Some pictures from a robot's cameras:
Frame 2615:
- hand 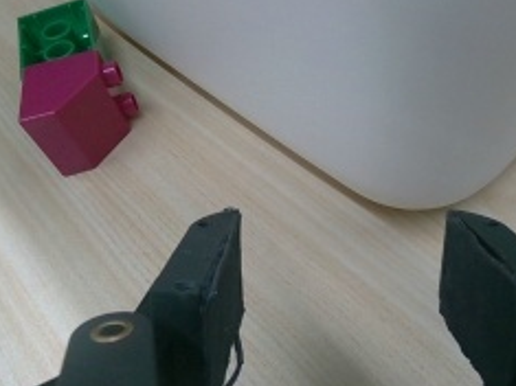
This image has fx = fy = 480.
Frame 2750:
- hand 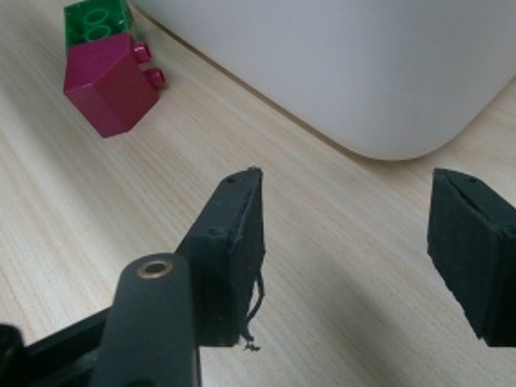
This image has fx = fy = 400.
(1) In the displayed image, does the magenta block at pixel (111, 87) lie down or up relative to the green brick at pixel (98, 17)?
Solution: Down
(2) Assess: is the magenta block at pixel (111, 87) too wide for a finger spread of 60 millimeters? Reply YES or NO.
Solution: NO
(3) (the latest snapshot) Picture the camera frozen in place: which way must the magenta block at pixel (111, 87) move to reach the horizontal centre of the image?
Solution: Right
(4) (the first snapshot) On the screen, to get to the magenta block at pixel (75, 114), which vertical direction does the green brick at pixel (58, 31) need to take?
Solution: Down
